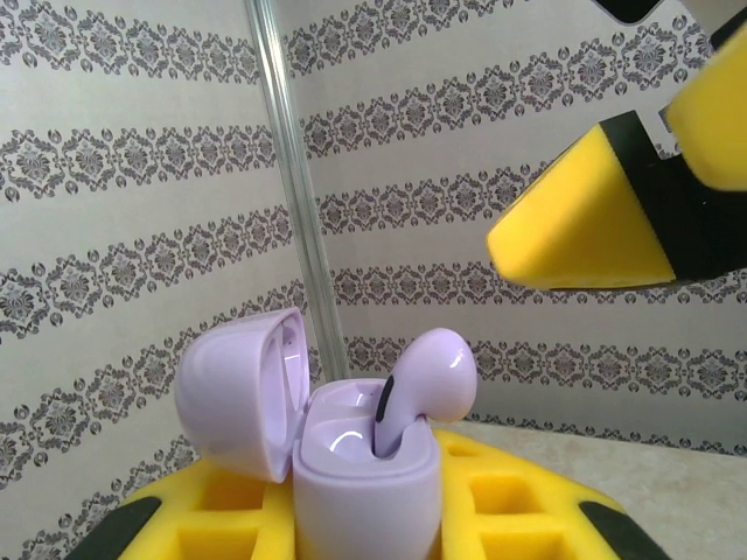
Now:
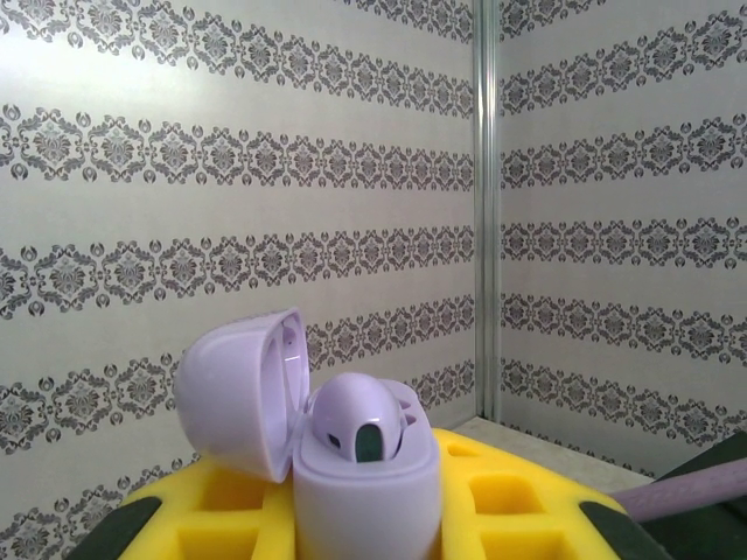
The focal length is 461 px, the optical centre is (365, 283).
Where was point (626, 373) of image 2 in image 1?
[460, 330]
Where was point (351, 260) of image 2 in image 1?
[140, 276]
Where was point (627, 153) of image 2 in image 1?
[423, 108]
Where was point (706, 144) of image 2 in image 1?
[491, 93]
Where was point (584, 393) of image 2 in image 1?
hidden
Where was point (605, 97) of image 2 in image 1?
[391, 50]
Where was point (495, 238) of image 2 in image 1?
[312, 213]
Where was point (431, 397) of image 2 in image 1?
hidden
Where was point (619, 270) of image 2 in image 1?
[436, 229]
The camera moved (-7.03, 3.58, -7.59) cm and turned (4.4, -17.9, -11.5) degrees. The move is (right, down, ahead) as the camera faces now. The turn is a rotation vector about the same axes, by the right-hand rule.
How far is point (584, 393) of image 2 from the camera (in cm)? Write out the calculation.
Same point in image 1: hidden, so can't triangulate
Depth ≈ 79.8 cm
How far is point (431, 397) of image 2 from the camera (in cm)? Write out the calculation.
Same point in image 1: hidden, so can't triangulate
Depth ≈ 85.4 cm
